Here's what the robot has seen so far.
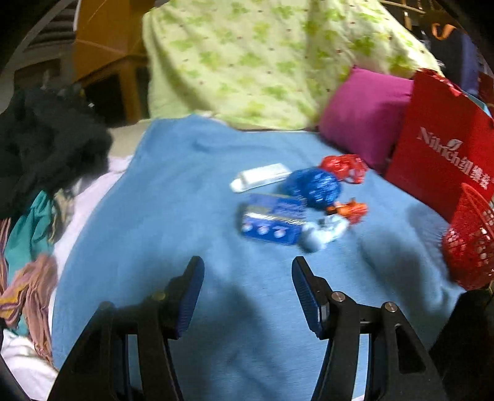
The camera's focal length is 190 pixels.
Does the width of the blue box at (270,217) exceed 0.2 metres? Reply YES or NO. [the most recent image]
NO

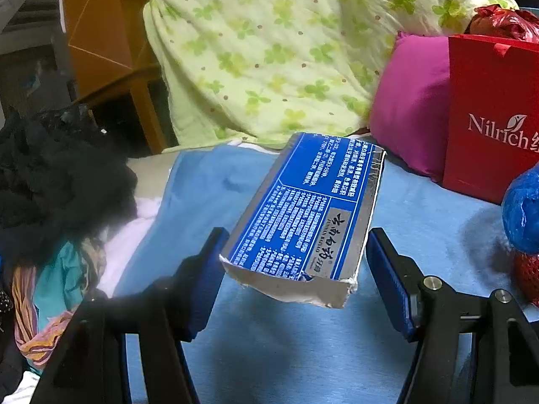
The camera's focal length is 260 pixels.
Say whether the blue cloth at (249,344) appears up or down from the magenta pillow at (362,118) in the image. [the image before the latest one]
down

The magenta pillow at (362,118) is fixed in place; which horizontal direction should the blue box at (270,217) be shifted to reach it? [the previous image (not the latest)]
right

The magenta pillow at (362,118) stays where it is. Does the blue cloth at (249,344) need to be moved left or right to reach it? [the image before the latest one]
right

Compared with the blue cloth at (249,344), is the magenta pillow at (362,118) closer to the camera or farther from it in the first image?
farther

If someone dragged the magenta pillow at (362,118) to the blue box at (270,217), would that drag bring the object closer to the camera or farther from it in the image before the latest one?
closer

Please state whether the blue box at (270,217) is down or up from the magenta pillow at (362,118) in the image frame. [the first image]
down

